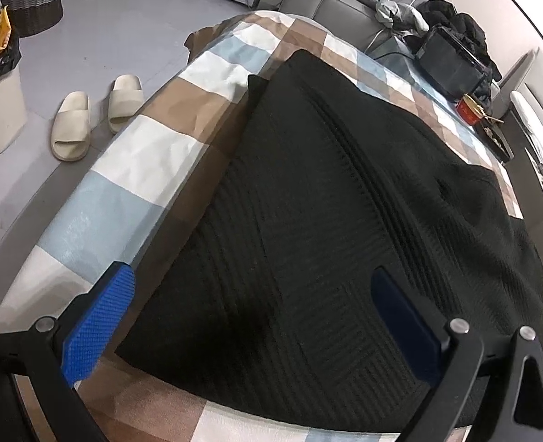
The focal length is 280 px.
Q1. Depth estimate for the black box at (x=450, y=62), please. Give it in mm.
A1. ~909 mm.

Q2. Depth estimate for the small red tin at (x=470, y=106), please. Give it in mm.
A2. ~948 mm.

Q3. Depth estimate for the spot at (x=148, y=403), please. Give it in mm.
A3. ~133 mm.

Q4. Depth estimate for the spot at (x=119, y=359), please. Give it in mm.
A4. ~138 mm.

Q5. Depth estimate for the spot at (x=291, y=159), please. Give it in mm.
A5. ~241 mm.

Q6. Depth estimate for the spot at (x=291, y=68), please. Give it in mm.
A6. ~323 mm.

Q7. What is the depth value of the spot at (x=204, y=408), in mm?
A7. ~144 mm.

Q8. camera distance: the spot at (x=235, y=331) less than the spot at (x=118, y=142)? (Y/N)
A8. Y.

